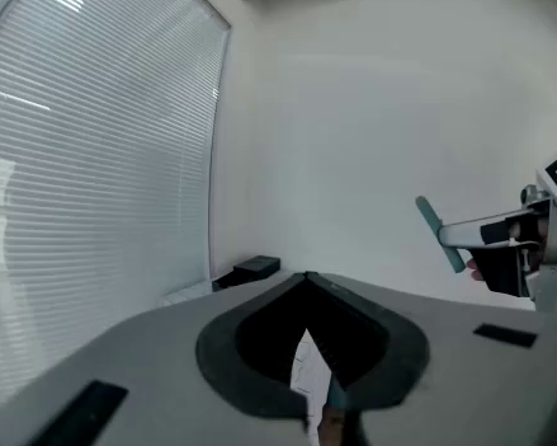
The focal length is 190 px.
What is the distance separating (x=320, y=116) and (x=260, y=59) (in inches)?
28.73

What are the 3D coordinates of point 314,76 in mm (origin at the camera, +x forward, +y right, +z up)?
(938, 204, 886)

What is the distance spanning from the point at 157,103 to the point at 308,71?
894mm

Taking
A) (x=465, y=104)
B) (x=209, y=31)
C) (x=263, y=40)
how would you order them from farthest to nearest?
(x=263, y=40) → (x=209, y=31) → (x=465, y=104)

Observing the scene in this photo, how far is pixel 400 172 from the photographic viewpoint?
31.42 inches

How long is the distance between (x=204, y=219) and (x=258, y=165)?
452 mm

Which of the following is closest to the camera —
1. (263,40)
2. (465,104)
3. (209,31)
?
(465,104)

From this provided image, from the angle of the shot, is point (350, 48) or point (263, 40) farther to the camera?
point (263, 40)

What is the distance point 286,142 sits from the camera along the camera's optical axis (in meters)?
1.053

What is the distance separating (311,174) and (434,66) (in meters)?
0.964

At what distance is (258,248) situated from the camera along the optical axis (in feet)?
3.878

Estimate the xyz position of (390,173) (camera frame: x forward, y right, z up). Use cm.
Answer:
(82.1, 54.8, 22.8)

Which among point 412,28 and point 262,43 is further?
point 262,43

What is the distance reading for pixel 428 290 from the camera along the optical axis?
2.561 ft

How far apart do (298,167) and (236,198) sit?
410 millimetres

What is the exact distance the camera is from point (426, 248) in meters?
0.774

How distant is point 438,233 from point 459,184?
85.0cm

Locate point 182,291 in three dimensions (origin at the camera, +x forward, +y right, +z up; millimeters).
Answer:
(810, -419, -308)

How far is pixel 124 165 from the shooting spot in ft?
1.997

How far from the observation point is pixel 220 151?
980 mm

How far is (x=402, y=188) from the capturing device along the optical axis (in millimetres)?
801

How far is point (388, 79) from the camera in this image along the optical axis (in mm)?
752

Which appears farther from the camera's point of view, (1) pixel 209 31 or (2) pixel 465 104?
(1) pixel 209 31
